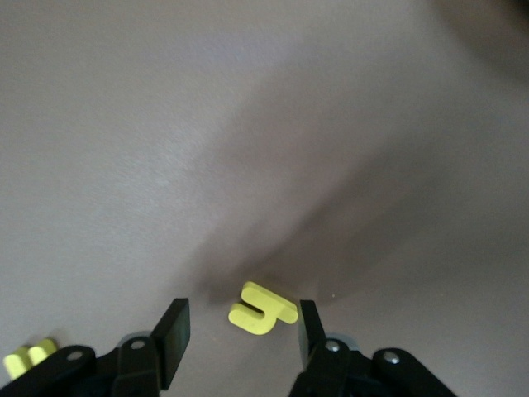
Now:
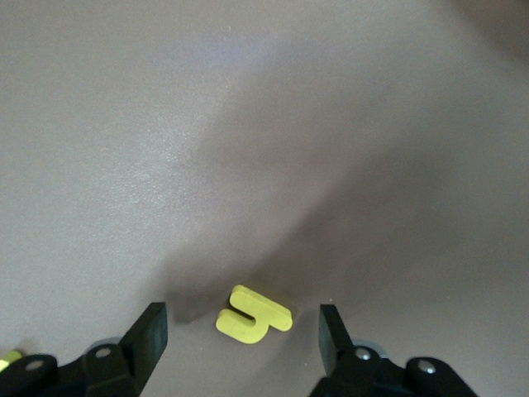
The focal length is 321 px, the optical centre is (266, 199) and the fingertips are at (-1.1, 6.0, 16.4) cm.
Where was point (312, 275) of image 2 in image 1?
[316, 272]
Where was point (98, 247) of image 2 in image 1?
[122, 246]
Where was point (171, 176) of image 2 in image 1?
[188, 183]
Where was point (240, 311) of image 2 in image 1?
[250, 305]
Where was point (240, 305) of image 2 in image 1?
[250, 300]
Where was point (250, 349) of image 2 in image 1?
[259, 340]
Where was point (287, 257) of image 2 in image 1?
[293, 256]
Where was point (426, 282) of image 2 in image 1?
[420, 280]
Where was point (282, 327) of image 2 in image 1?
[288, 320]
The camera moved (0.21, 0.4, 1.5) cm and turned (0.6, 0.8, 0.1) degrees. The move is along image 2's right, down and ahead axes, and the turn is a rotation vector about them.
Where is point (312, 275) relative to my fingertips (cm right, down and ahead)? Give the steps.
Same point in image 1: (316, 272)
Lens distortion: small
With the camera's turn undone = (316, 272) rotated by (-0.6, -0.8, -0.1) degrees = (312, 275)
Shift in x = 312 − 312 = 0 px, too small to triangulate
Estimated depth ≈ 16.2 cm
Right of the camera = (x − centre x) × depth / focal length = (312 − 266) × 16.2 / 321 = 2.3 cm
Down from the camera = (y − centre y) × depth / focal length = (275 − 199) × 16.2 / 321 = 3.8 cm
From the fingertips = (right, down, depth) − fingertips = (2.3, 3.8, 16.2) − (-1.1, 6.0, 16.4) = (3.4, -2.2, -0.2) cm
Between the fingers? no
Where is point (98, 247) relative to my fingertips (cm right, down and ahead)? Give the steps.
Same point in image 1: (122, 246)
Lens distortion: small
With the camera's turn undone = (122, 246) rotated by (-0.6, -0.8, -0.1) degrees = (116, 250)
Shift in x = 116 − 98 = 18 px
Pixels from centre = 116 − 266 = -150 px
Depth = (focal length × move right − pixels from centre × move ahead) / shift = (321 × 0.21 − (-150) × 1.5) / 18 = (67.41 − (-225)) / 18 = 292.41 / 18 = 16.2 cm
Right of the camera = (x − centre x) × depth / focal length = (98 − 266) × 16.2 / 321 = -8.5 cm
Down from the camera = (y − centre y) × depth / focal length = (247 − 199) × 16.2 / 321 = 2.4 cm
From the fingertips = (right, down, depth) − fingertips = (-8.5, 2.4, 16.2) − (-1.1, 6.0, 16.4) = (-7.4, -3.6, -0.2) cm
Between the fingers? no
